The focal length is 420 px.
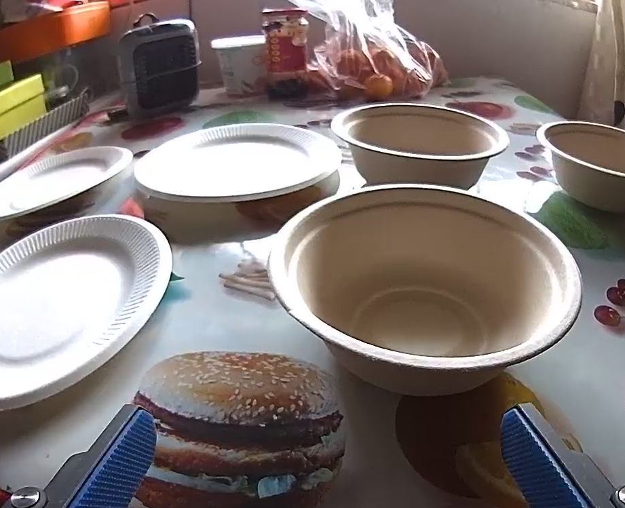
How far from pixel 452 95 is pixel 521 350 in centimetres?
57.9

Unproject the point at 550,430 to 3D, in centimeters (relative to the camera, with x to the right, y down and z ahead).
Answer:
(5.7, 4.1, 8.1)

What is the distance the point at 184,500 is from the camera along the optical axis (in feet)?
0.417

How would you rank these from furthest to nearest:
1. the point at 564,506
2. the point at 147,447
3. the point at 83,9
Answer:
the point at 83,9
the point at 147,447
the point at 564,506

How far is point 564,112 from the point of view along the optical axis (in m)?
0.746

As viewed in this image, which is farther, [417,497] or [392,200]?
[392,200]

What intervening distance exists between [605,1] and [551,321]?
0.822 meters

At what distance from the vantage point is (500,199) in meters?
0.307

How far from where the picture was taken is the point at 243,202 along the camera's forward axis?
30.8 centimetres

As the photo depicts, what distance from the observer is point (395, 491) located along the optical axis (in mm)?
128

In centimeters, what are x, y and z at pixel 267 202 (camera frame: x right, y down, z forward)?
(-3.3, -3.8, 30.7)

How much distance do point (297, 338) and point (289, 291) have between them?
0.159 feet

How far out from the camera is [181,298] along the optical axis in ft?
0.726

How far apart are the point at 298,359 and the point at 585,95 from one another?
0.855 m

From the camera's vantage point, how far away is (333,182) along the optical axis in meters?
0.330

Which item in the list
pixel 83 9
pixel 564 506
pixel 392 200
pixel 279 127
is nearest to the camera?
pixel 564 506

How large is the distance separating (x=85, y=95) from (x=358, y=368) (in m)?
0.765

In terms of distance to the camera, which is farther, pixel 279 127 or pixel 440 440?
pixel 279 127

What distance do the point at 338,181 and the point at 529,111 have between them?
0.364 metres

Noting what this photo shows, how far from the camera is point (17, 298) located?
0.227m

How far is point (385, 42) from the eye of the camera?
1.818ft

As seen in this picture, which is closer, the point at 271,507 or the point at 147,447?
the point at 147,447

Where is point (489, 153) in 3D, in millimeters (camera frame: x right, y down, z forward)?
(114, -67, 250)
